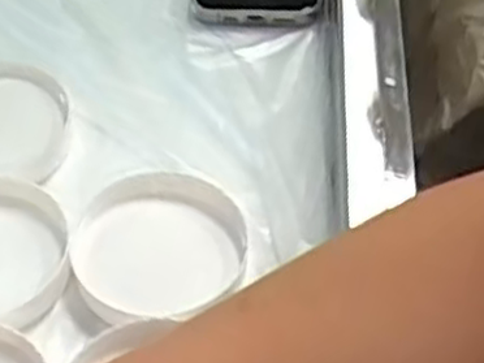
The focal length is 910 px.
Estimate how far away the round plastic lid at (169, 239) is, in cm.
40.4
